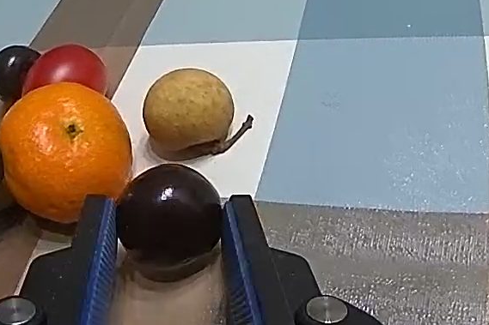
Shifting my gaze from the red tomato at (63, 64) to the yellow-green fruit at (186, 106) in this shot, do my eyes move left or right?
right
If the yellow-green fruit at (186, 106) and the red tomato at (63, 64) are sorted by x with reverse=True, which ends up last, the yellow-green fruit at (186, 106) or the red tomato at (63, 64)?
the red tomato
